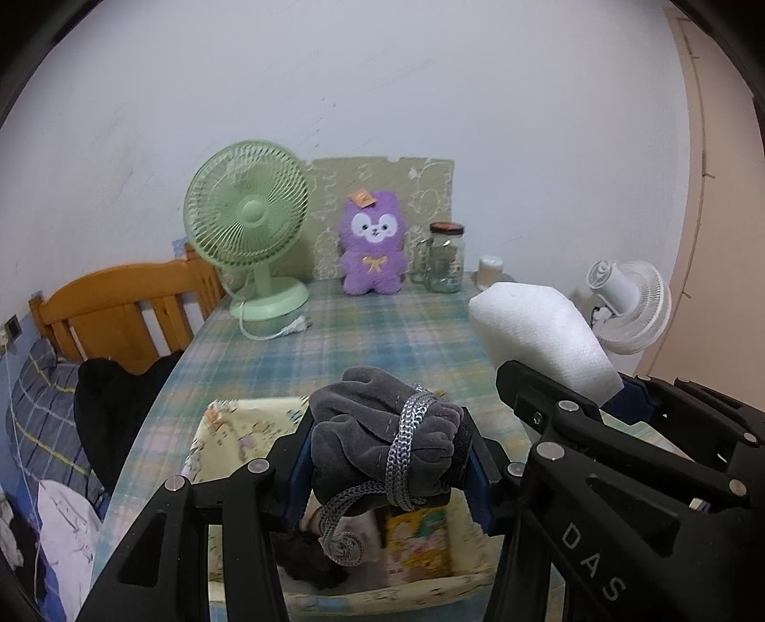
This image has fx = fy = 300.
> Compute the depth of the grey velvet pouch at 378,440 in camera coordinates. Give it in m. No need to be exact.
0.09 m
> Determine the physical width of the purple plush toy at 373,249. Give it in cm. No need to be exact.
13 cm
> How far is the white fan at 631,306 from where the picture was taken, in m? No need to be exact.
0.60 m
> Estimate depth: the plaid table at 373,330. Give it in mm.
496 mm
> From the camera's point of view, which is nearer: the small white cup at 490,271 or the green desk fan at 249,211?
the green desk fan
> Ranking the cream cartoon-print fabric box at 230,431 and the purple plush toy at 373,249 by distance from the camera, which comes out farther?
the purple plush toy
